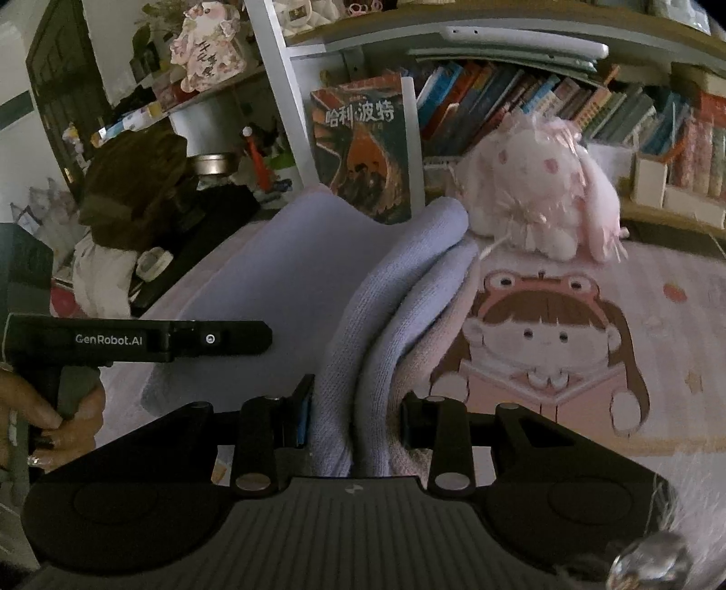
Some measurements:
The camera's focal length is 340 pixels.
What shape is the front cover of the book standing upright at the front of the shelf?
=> Rectangular
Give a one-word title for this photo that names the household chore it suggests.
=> Laundry
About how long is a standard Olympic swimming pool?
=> A standard Olympic swimming pool is 50 metres long.
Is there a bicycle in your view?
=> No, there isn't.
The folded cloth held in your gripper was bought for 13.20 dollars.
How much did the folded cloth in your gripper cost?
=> The folded cloth cost 13.20 dollars.
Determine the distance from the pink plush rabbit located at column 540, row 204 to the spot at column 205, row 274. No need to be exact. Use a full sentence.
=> The distance separating the pink plush rabbit located at column 540, row 204 and the spot at column 205, row 274 is roughly 52 cm.
